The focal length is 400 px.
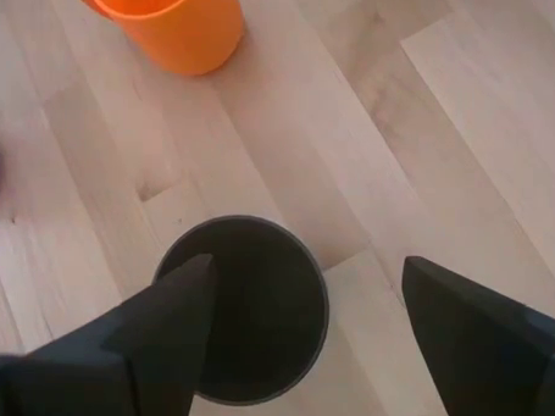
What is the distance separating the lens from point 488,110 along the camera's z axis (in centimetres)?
27.5

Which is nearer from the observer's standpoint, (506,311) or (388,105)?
(506,311)

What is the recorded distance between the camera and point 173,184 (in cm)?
30.9

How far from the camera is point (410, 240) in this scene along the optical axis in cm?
27.0

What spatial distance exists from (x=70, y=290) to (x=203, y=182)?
0.137 m

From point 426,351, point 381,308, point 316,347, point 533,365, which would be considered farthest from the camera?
point 381,308

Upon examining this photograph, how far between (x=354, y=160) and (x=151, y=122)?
164 millimetres

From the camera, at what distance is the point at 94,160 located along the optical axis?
0.325 m

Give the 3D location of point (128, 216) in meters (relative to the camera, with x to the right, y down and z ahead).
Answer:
(-0.117, 0.007, 0.311)

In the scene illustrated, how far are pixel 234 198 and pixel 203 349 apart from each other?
0.692ft

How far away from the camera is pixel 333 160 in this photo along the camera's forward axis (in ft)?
0.948

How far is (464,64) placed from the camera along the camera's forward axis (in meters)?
0.283

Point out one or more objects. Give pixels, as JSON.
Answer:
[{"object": "upright black tumbler", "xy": [243, 311]}]

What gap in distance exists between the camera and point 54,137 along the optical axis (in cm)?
33.5

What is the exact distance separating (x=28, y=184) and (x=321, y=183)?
0.246m

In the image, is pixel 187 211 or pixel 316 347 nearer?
pixel 316 347

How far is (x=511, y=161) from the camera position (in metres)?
0.266

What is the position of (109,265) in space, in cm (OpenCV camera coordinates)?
(-13.1, 4.5, 30.8)
